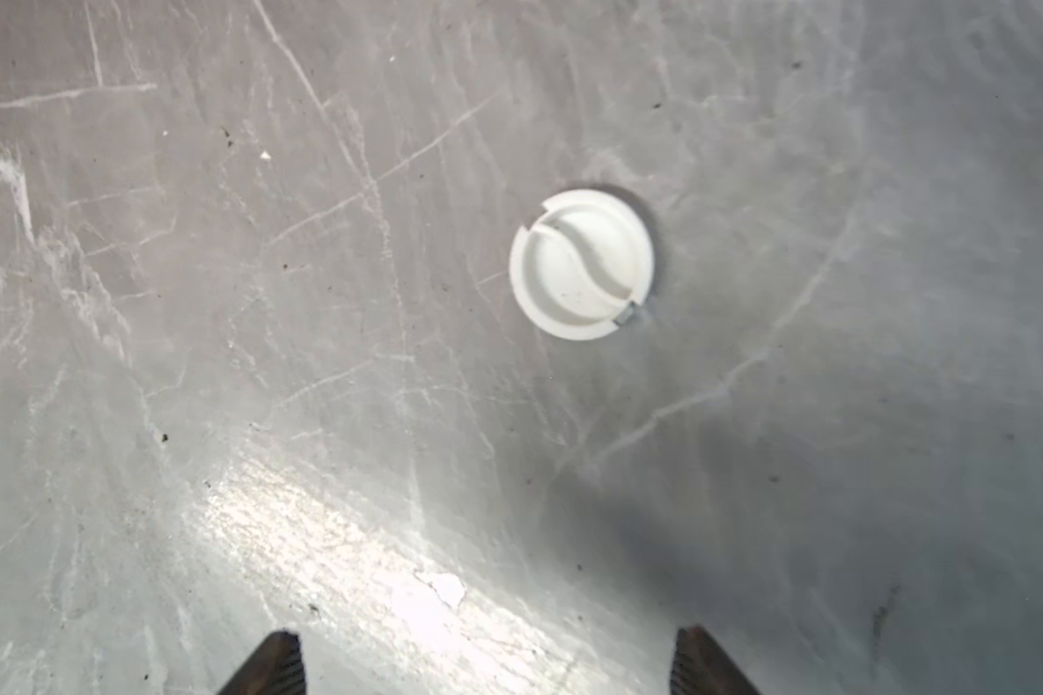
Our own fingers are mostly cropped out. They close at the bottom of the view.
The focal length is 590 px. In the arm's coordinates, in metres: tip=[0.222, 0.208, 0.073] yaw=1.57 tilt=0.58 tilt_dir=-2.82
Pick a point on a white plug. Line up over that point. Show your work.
White plug: at (580, 263)
Where the gripper would land: (541, 554)
Offset right in the image: about 0.011 m
Offset up in the image: about 0.071 m
Image right, in the arm's axes = (cos(yaw), sin(yaw)) = (cos(1.57), sin(1.57)) = (0.001, 1.000)
Image up, in the arm's axes = (-sin(yaw), cos(yaw)) = (-1.000, 0.001)
Move = offset right * image right + offset up * image up = 0.011 * (0.001, 1.000) + 0.071 * (-1.000, 0.001) = (-0.071, 0.011) m
New position = tip + move = (0.222, 0.208) + (-0.071, 0.011) = (0.151, 0.219) m
Distance to move = sqrt((-0.071)^2 + 0.011^2) = 0.072 m
Lined up before moving (within 0.02 m)? 0.072 >= 0.02, so no
